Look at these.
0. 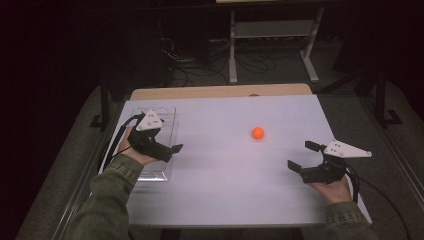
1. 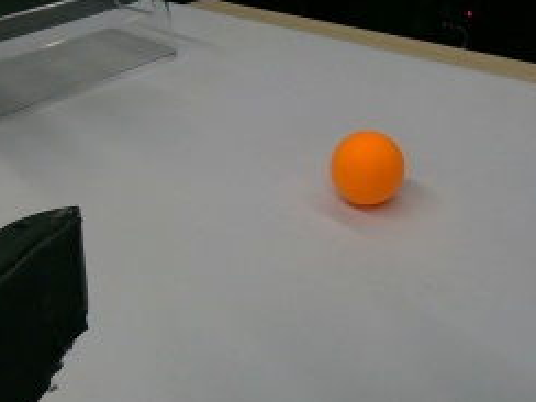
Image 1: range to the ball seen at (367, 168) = 0.25 meters.
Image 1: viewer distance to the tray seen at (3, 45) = 0.37 meters.
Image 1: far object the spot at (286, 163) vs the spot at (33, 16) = The spot at (33, 16).
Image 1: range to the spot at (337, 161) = 0.26 meters.
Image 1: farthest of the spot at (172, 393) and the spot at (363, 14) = The spot at (363, 14).
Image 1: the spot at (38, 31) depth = 0.38 meters.
